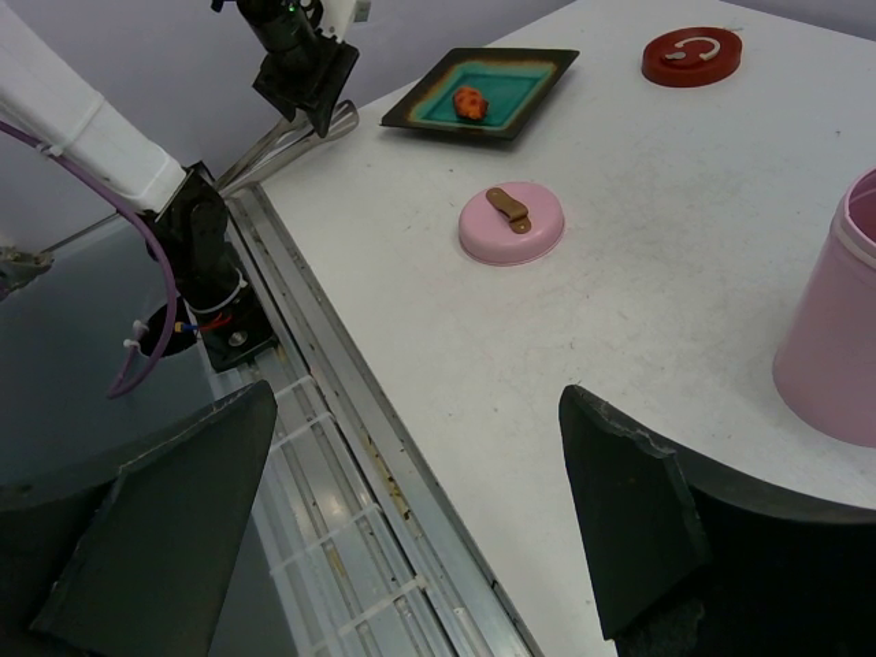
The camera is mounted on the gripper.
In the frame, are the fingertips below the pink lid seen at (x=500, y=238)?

Yes.

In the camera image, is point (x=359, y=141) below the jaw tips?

No.

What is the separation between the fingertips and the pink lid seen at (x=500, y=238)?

It's 39.9 centimeters.

